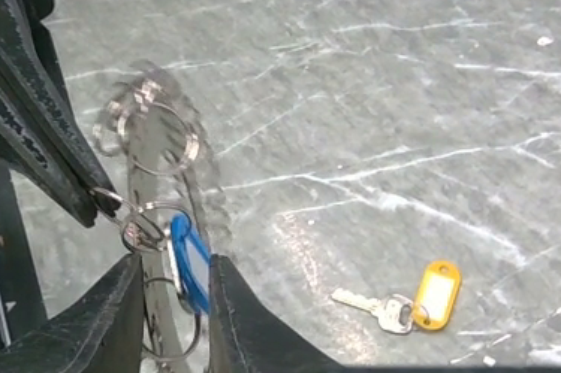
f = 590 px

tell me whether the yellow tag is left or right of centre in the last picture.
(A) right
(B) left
(A) right

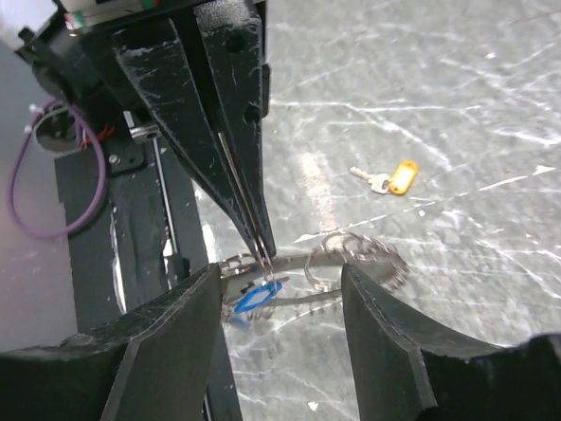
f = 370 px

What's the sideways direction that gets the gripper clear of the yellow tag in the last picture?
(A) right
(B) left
(B) left

